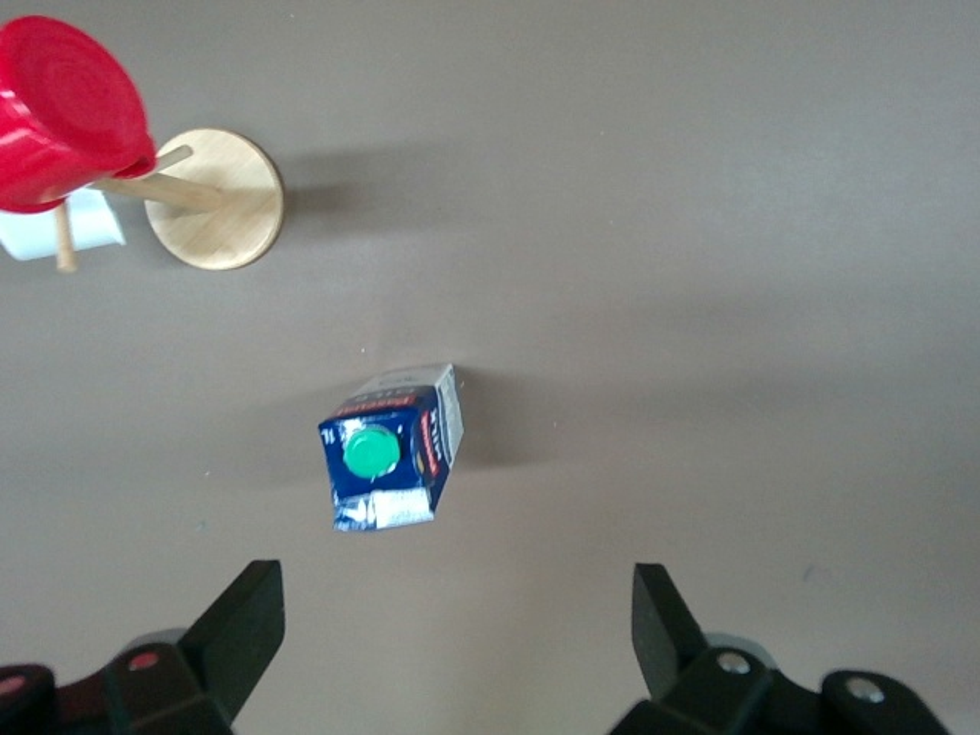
### Estimate the camera's range to the red ribbed cup at x=63, y=109. Roughly is fine.
approx. 0.26 meters

### Up or down in the image to point at the red ribbed cup at x=63, y=109?
up

### Would you say the red ribbed cup at x=63, y=109 is left or right of the gripper?
left

